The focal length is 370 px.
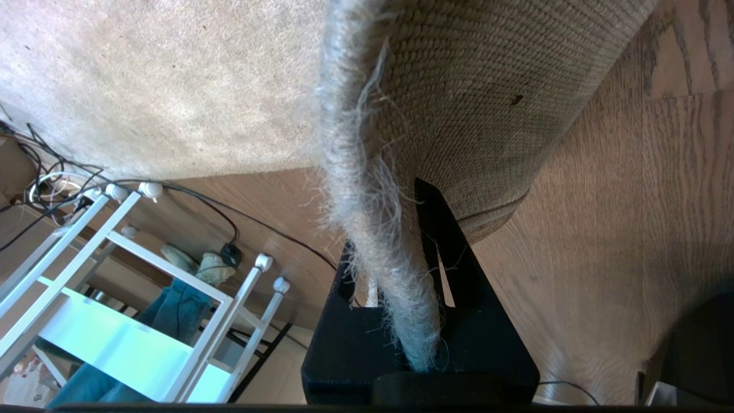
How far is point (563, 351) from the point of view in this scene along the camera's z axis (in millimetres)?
768

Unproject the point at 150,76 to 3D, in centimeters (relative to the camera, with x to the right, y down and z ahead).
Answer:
(-29.7, -19.0, 51.1)

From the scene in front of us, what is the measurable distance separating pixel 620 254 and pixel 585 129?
0.21 metres

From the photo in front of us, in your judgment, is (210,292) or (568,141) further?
(210,292)

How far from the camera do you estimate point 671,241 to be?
40.8cm

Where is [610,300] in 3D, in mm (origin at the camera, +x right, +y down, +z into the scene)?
(364, 129, 549)

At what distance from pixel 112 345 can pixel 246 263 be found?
433mm

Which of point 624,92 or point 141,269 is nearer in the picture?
point 624,92

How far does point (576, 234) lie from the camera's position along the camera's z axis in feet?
1.51

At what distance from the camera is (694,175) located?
1.091 feet

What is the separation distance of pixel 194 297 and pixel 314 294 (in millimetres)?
368

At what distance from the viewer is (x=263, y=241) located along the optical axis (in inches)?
36.48

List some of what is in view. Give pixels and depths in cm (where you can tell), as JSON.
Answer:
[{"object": "white rack", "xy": [144, 276], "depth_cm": 181.3}, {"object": "woven brownish backing", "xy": [475, 91]}, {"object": "floor", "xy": [631, 201], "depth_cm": 38.5}]

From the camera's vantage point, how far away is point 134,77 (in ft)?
1.73

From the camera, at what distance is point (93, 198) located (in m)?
1.09

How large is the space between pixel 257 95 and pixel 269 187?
0.750 feet

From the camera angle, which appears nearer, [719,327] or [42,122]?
[719,327]

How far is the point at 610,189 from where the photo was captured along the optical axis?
0.38m
